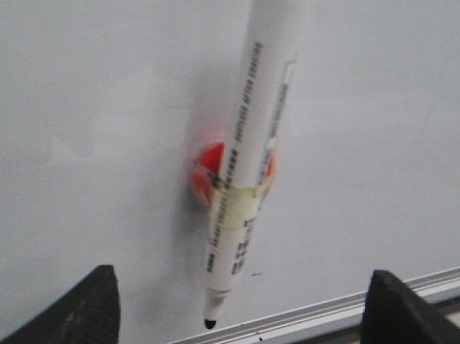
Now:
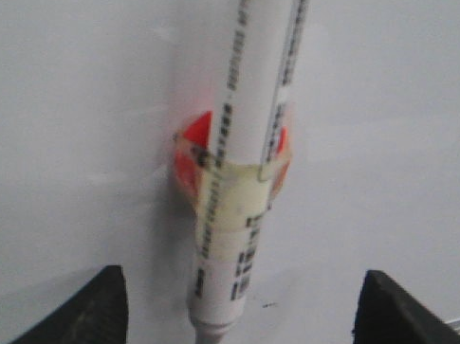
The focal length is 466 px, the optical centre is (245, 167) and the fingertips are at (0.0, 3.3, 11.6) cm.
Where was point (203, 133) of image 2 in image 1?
[216, 161]
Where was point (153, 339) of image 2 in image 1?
[171, 300]
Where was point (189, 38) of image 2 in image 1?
[207, 90]
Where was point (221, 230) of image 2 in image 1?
[227, 228]
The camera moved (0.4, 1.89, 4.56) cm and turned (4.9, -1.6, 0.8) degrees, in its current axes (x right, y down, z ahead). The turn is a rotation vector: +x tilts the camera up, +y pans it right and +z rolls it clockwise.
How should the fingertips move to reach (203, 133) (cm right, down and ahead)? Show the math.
Same point in image 1: (216, 161)
Lens distortion: small
With the camera's turn undone = (216, 161) rotated by (-4.9, 1.6, -0.8) degrees = (229, 201)
Shift in y = 201 − 133 = 68 px
Pixels from centre = 201 − 167 = 34 px
Depth = (focal length × move down − pixels from centre × move ahead) / shift = (466 × 1.89 − 34 × 4.56) / 68 = (880.74 − 155.04) / 68 = 725.7 / 68 = 10.7 cm
Right of the camera = (x − centre x) × depth / focal length = (203 − 245) × 10.7 / 466 = -1.0 cm
Down from the camera = (y − centre y) × depth / focal length = (133 − 167) × 10.7 / 466 = -0.8 cm
From the fingertips = (right, down, depth) − fingertips = (-1.0, -0.8, 10.7) − (0.0, 3.3, 11.6) = (-1.0, -4.1, -0.9) cm
If I closed now, would that point be between the fingertips? no
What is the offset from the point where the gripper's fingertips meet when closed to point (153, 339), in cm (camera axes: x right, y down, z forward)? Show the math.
Same point in image 1: (171, 300)
Lens distortion: small
With the camera's turn undone = (171, 300) rotated by (-4.9, 1.6, -0.8) degrees = (185, 345)
Shift in x = 185 − 153 = 32 px
Pixels from centre = 185 − 245 = -60 px
Depth = (focal length × move right − pixels from centre × move ahead) / shift = (466 × 0.4 − (-60) × 4.56) / 32 = (186.4 − (-273.6)) / 32 = 460 / 32 = 14.4 cm
Right of the camera = (x − centre x) × depth / focal length = (153 − 245) × 14.4 / 466 = -2.8 cm
Down from the camera = (y − centre y) × depth / focal length = (339 − 167) × 14.4 / 466 = 5.3 cm
From the fingertips = (right, down, depth) − fingertips = (-2.8, 5.3, 14.4) − (0.0, 3.3, 11.6) = (-2.8, 2.0, 2.8) cm
If I closed now, would that point be between the fingertips? no
